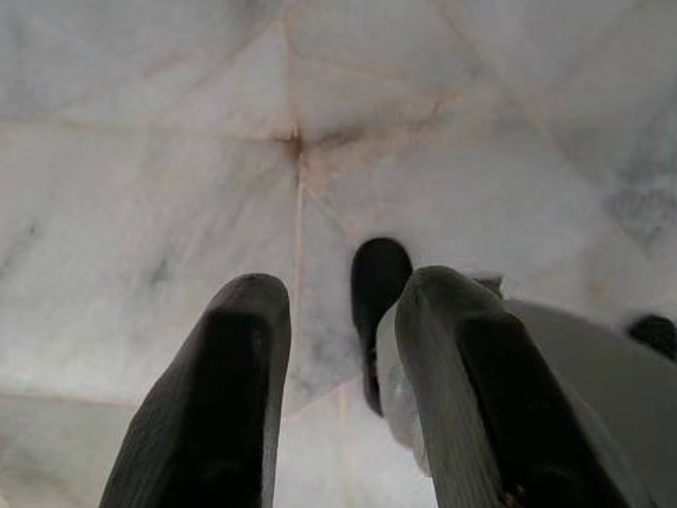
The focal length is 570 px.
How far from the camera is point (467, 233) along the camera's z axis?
25.82 inches

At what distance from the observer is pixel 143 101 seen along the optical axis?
653mm

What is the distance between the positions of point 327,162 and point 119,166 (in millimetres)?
248

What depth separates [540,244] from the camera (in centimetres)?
65.8

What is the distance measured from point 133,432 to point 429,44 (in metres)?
0.648

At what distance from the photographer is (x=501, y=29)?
0.654 metres

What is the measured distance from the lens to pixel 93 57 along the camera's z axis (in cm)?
65.2

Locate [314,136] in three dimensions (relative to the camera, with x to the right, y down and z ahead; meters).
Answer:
(-0.028, -0.136, 0.653)

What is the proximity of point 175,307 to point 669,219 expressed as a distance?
1.909 feet

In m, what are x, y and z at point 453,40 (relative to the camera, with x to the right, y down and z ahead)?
(0.131, -0.245, 0.654)

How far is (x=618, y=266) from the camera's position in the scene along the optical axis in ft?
2.165

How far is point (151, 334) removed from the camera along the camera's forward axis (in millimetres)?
659

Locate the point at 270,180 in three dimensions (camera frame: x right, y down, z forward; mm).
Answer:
(-80, -85, 654)

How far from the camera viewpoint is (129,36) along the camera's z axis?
65.2cm

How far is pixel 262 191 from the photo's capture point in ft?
2.144

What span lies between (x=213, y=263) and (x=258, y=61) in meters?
0.243

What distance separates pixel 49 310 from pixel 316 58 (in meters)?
0.441

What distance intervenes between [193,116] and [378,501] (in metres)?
0.505
